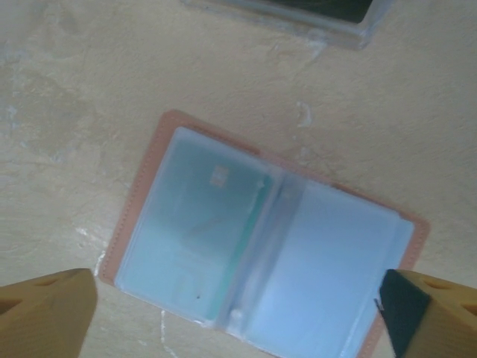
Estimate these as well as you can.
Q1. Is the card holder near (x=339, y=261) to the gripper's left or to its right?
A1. right

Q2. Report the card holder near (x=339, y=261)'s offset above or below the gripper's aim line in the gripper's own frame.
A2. 3.8cm down

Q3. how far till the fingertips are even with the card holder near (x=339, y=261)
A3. 5.1cm

